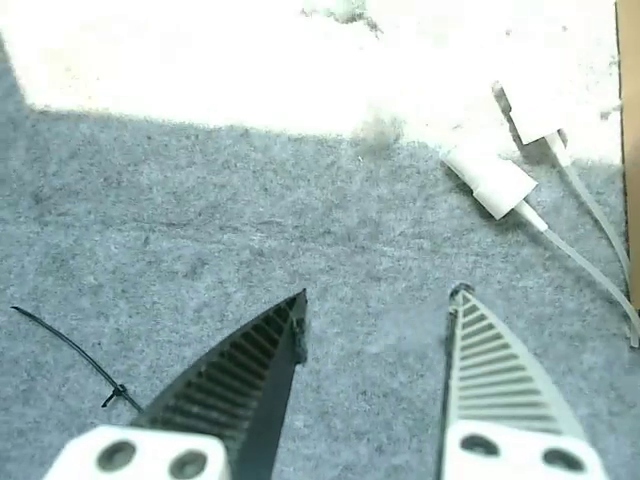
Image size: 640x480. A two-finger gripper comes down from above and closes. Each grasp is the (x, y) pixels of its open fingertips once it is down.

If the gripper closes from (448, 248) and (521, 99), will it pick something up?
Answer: No

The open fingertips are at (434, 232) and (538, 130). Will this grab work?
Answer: No

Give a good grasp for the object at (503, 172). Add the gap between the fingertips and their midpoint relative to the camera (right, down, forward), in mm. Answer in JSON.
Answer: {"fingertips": [[449, 127], [520, 233]], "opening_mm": 60, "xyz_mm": [78, -28, 214]}

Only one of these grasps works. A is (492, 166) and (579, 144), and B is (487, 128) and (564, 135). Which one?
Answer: B

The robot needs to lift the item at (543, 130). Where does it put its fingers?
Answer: [[481, 122], [560, 96]]

